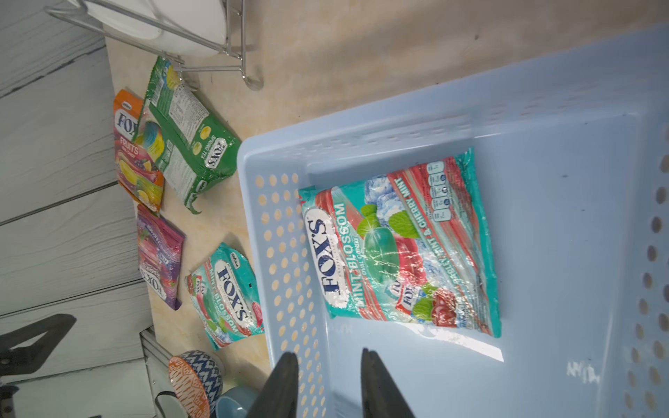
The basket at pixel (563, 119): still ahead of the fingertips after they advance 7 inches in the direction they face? nope
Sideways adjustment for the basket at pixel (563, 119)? 5.5 inches to the right
